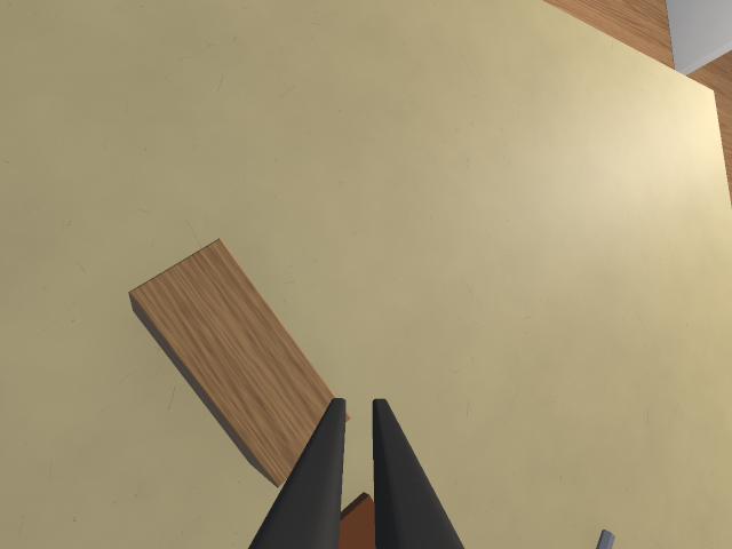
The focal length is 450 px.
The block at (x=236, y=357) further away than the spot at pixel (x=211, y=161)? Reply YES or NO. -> NO
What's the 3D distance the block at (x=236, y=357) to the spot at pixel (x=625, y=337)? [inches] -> around 13.5 inches
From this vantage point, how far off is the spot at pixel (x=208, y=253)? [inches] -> around 7.7 inches
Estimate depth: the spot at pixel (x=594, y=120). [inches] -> around 17.0 inches
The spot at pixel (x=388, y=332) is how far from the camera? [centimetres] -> around 29.3 centimetres
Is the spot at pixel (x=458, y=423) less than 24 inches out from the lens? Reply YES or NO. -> YES
